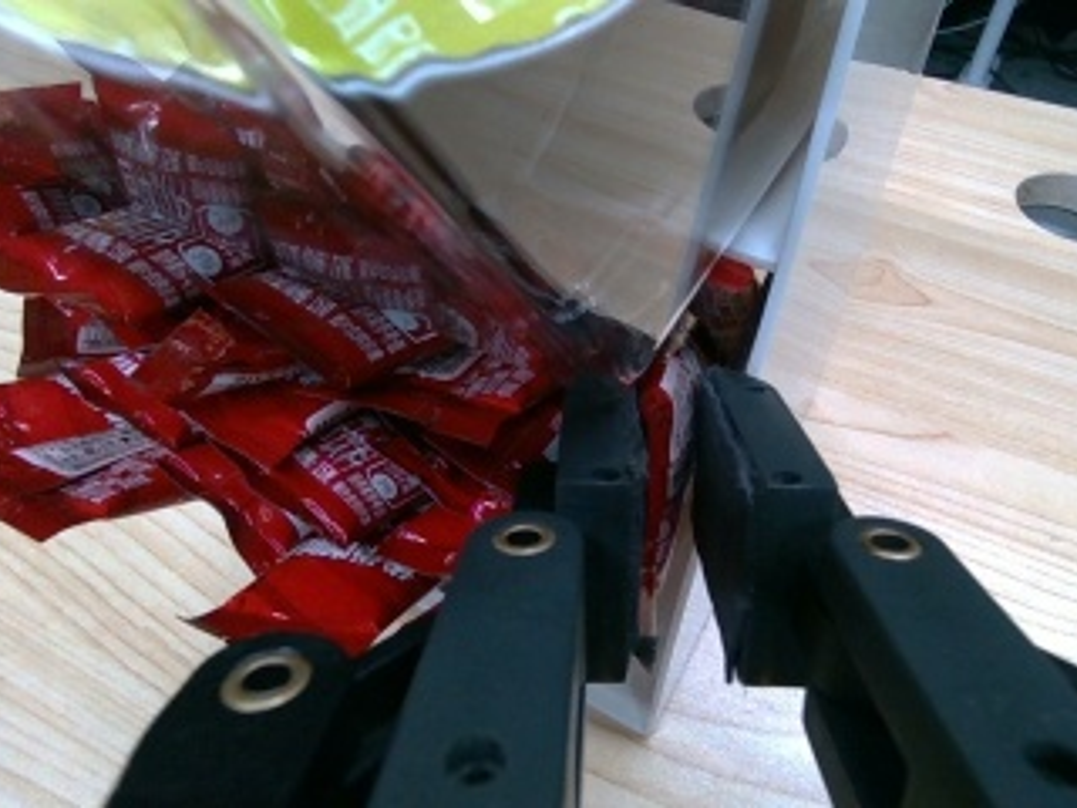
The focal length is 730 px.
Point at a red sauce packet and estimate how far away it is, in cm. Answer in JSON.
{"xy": [334, 594], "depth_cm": 10.8}
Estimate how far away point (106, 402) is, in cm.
12.8
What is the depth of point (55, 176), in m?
0.113
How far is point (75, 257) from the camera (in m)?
0.095
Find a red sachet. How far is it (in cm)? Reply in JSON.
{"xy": [355, 341], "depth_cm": 8.8}
